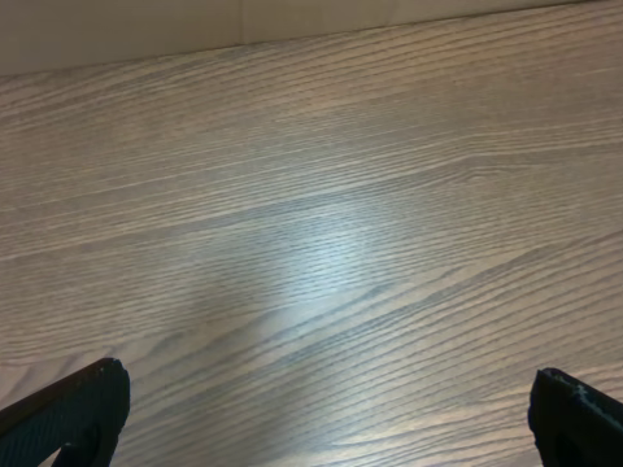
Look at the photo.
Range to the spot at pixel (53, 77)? 15.4 inches or so.
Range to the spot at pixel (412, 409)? 14.3 inches or so.
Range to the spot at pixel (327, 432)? 13.9 inches or so.
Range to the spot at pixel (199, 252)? 14.7 inches or so.
